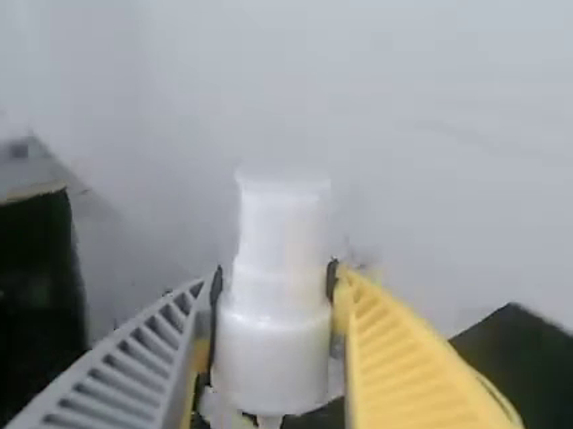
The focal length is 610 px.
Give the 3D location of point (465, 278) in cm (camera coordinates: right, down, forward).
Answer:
(15.5, 5.5, 53.4)

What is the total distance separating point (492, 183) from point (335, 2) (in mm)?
211

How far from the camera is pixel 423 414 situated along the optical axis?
0.293 feet

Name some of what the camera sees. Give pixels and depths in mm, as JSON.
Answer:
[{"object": "pale wall", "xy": [481, 59], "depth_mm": 448}]

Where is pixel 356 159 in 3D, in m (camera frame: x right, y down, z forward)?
(0.068, -0.053, 0.582)

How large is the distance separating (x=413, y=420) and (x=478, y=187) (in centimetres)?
42.8

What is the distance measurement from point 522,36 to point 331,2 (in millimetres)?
185

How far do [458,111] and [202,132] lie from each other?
0.38m

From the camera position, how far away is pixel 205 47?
70.4cm

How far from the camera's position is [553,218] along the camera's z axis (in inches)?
17.74

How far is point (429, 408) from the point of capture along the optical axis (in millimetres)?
90

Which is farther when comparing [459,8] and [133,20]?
[133,20]

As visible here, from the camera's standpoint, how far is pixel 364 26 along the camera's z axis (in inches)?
20.41

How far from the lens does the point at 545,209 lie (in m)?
0.45

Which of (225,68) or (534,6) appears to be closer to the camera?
(534,6)

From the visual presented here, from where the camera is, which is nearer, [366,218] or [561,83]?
[561,83]

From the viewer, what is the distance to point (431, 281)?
565 mm

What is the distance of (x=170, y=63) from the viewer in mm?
773
